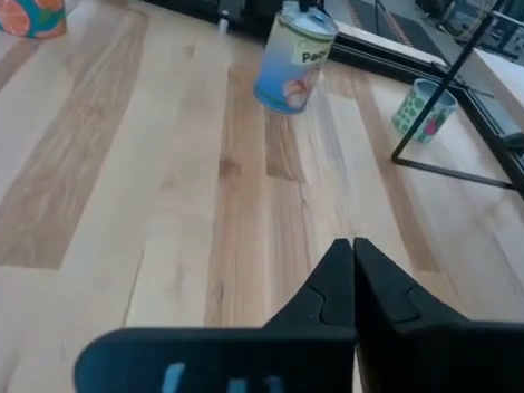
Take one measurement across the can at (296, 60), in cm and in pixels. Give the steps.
Actual size ≈ 5.9 cm
Opposite edges: (266, 47), (318, 69)
Size in the image = √((318 − 266)² + (69 − 47)²) = 56 px
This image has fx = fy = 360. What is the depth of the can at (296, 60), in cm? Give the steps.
Distance = focal length × actual size ÷ size in the image = 360 × 5.9 ÷ 56 = 37.9 cm
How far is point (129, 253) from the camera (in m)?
0.23
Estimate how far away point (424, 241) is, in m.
0.35
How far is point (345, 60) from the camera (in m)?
0.57
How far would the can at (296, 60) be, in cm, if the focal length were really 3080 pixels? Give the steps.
Distance = focal length × actual size ÷ size in the image = 3080 × 5.9 ÷ 56 = 324.5 cm
